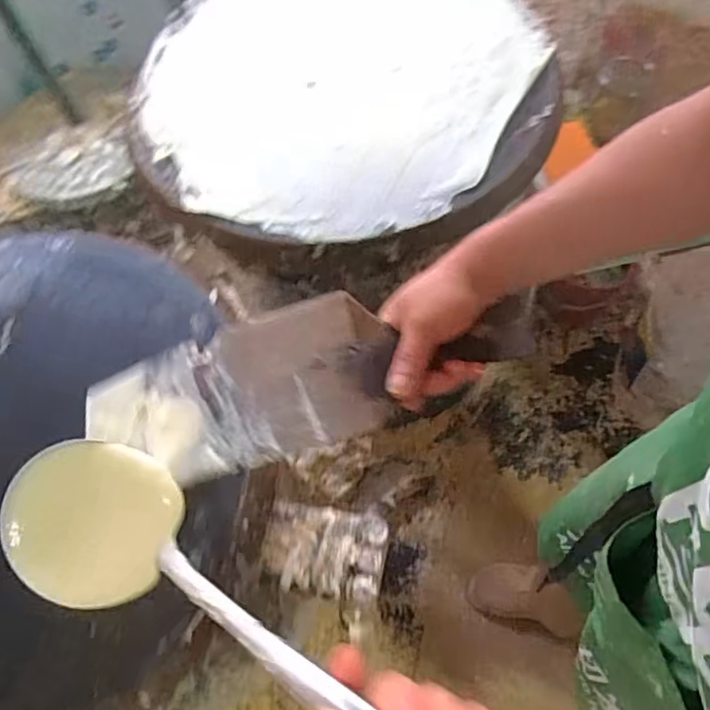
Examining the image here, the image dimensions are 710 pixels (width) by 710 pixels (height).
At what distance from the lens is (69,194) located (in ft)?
4.843

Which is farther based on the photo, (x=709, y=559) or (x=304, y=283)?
(x=304, y=283)

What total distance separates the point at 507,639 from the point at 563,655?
0.114 metres

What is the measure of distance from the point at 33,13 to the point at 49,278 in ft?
3.480

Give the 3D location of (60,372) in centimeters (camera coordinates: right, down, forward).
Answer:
(-35.6, 2.3, 78.4)

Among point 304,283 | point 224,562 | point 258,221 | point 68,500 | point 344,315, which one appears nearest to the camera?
point 68,500

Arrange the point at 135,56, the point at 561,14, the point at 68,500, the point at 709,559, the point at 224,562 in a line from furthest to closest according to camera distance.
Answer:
1. the point at 135,56
2. the point at 561,14
3. the point at 224,562
4. the point at 68,500
5. the point at 709,559

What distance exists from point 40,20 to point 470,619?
1.669 meters

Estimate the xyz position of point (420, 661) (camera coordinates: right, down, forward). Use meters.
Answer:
(0.136, 0.625, 1.259)

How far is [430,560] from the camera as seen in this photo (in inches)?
53.70

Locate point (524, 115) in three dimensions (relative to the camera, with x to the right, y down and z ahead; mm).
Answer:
(239, -335, 868)

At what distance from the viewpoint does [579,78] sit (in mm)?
1202

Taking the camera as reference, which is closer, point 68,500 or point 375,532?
point 68,500

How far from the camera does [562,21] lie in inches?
45.65

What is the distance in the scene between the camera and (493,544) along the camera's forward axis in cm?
138.0

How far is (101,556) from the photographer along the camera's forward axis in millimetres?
440

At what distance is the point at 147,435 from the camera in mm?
509

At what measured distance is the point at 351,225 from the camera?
2.688 ft

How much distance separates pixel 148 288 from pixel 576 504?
23.11 inches

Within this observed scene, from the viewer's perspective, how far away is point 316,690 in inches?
12.55

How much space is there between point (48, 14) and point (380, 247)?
1216mm

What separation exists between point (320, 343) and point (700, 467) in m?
0.280

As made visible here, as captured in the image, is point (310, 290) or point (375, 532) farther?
point (310, 290)
